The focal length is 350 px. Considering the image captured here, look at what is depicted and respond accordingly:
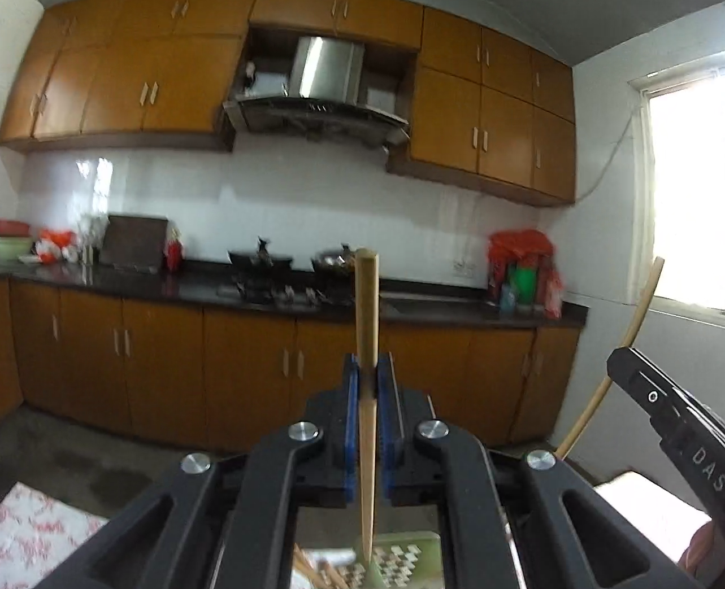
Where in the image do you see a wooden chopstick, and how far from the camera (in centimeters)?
(367,317), 9.9 centimeters

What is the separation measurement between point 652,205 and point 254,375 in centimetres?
211.4

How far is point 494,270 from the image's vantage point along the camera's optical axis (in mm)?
2014

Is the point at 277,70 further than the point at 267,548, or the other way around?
the point at 277,70

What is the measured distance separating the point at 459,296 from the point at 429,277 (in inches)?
9.10

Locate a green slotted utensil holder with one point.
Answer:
(397,583)

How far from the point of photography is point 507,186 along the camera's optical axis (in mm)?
1745

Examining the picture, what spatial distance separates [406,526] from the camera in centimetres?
112.8

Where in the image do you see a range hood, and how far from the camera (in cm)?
(312,114), 138.1 cm

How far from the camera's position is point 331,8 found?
4.369 feet

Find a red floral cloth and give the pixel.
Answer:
(13, 549)

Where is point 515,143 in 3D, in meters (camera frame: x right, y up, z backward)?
(0.841, 0.826, -1.649)

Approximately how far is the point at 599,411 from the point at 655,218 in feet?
3.526

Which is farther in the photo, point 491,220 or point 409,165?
point 491,220

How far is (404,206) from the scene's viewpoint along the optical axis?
6.432 ft

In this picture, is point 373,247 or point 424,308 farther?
point 373,247

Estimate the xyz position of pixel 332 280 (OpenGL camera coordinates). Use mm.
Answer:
(-139, 65, -1604)

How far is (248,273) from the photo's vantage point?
4.886 feet

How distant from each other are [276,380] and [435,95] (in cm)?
154.7

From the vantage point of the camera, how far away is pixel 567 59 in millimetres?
1660

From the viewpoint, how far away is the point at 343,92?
1.486 m
